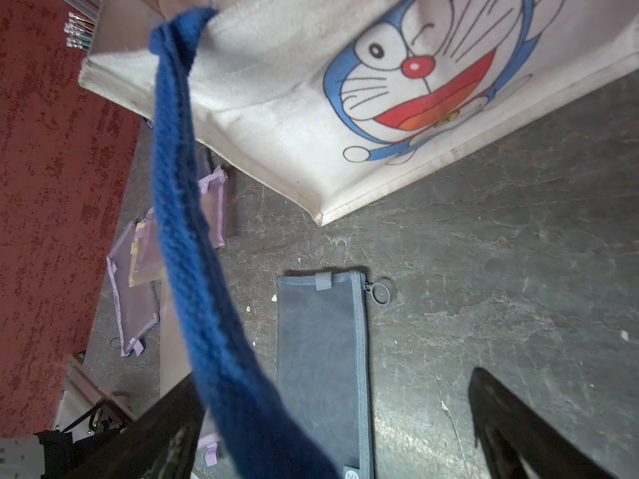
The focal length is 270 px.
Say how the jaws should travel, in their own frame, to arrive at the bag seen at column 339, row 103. 2 mm to the right; 81 mm up; 129 mm forward
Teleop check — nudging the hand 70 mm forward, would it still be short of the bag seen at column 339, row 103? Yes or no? yes
